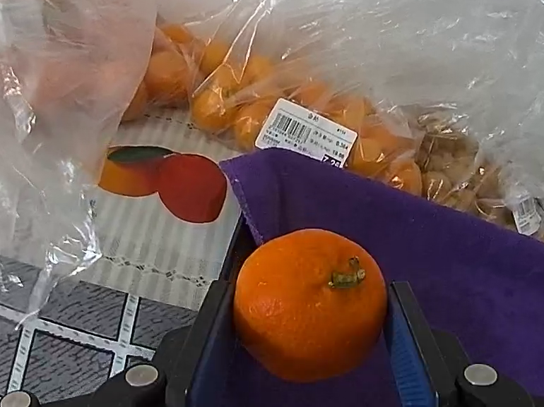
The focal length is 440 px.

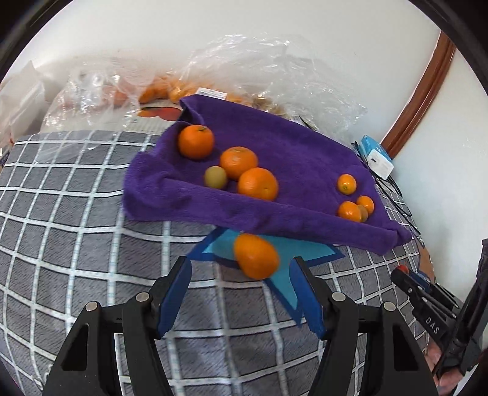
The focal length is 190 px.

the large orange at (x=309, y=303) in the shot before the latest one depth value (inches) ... 4
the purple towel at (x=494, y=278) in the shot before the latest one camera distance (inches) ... 10
